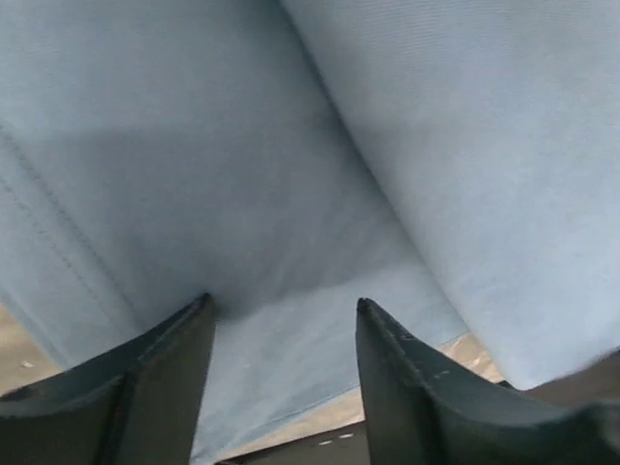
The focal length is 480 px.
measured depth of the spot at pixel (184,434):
11.2 cm
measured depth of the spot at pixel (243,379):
17.5 cm
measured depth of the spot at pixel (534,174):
14.8 cm
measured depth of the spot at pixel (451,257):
15.6 cm
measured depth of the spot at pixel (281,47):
11.1 cm
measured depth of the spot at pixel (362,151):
13.0 cm
